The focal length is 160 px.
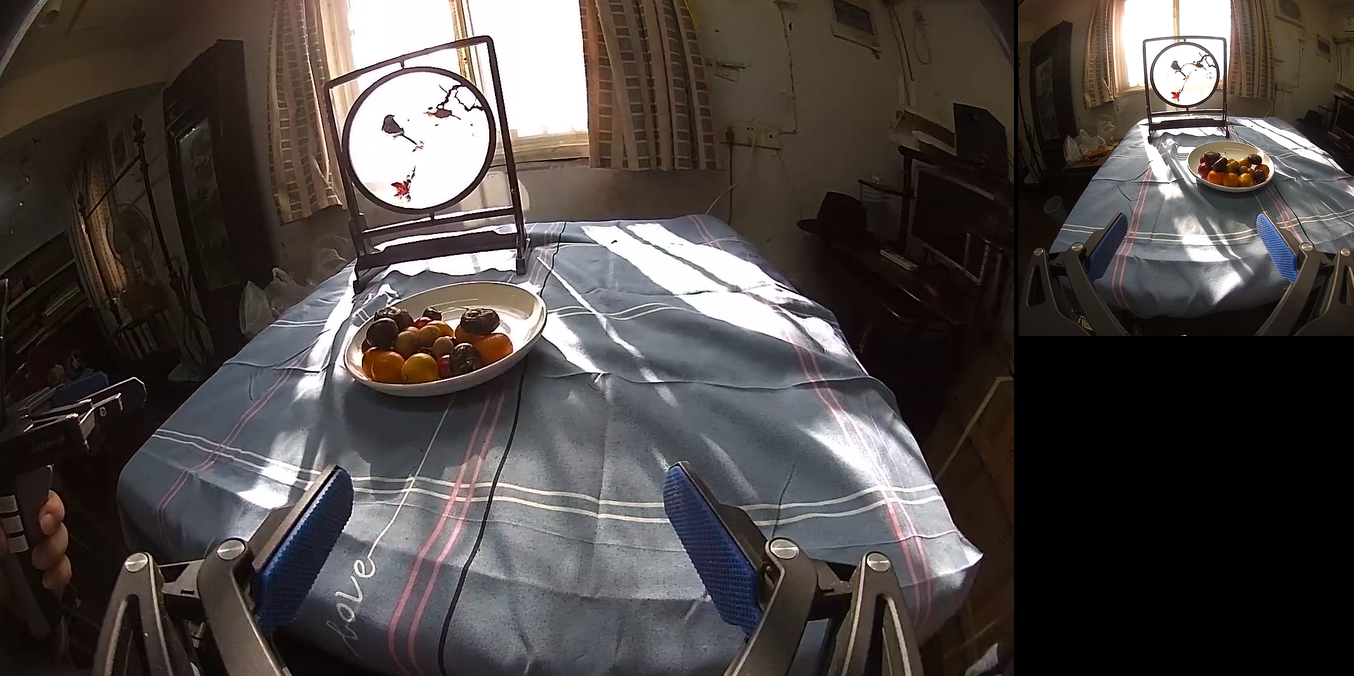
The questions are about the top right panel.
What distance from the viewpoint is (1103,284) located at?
0.604 feet

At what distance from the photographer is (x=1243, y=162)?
430mm

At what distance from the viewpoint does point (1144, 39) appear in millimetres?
1054

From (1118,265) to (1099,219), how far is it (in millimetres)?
133

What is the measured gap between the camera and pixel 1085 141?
114.1 centimetres

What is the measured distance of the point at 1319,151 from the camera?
512 mm

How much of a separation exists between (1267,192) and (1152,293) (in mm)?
351

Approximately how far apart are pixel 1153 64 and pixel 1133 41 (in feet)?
3.23

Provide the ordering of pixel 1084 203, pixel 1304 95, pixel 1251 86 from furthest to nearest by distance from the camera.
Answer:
pixel 1304 95 > pixel 1251 86 > pixel 1084 203

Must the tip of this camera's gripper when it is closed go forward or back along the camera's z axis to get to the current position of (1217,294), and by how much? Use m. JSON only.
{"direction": "forward", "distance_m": 0.044}

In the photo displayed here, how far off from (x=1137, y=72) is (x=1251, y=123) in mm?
1098

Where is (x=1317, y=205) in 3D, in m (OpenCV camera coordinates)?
(0.341, 0.098, 0.302)

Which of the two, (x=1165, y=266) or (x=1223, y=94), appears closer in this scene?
(x=1165, y=266)

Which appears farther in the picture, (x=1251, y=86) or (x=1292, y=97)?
(x=1292, y=97)

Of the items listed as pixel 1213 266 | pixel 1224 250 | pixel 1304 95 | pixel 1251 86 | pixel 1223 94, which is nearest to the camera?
pixel 1213 266

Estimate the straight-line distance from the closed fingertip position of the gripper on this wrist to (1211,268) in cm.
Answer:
14.9

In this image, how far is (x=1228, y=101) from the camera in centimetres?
126.0

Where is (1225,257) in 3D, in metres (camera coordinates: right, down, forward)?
(0.065, 0.149, 0.230)

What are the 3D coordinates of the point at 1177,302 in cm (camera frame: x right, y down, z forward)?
(-1.5, 19.6, 17.0)

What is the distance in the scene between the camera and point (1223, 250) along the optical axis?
0.25 m

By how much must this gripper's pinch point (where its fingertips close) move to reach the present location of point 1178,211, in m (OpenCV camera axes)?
(-0.021, 0.060, 0.209)

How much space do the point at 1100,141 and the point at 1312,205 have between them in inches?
55.00

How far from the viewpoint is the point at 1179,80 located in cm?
60.8

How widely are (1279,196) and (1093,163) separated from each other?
1204 mm

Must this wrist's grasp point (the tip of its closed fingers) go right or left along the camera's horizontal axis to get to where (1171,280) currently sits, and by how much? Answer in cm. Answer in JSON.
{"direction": "left", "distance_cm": 2.8}

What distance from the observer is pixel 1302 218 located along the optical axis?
0.28m
